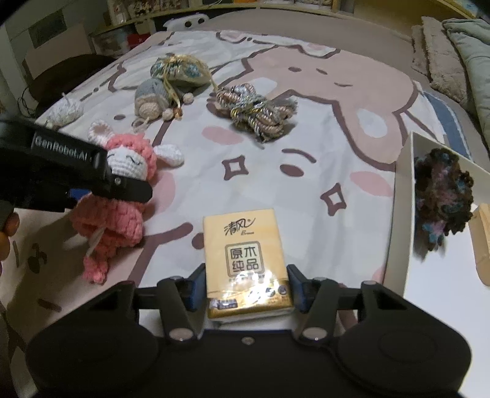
Input: Which way does the pink crochet doll have to go in the picture to reach the yellow tissue pack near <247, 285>? Up or down?
Output: down
Input: Horizontally, relative to the shallow white box near <441, 281>, is the pink crochet doll left or right in the picture?
Output: left
Input: The pink crochet doll: which way does the yellow tissue pack have to move to get there, right or left?
Output: left
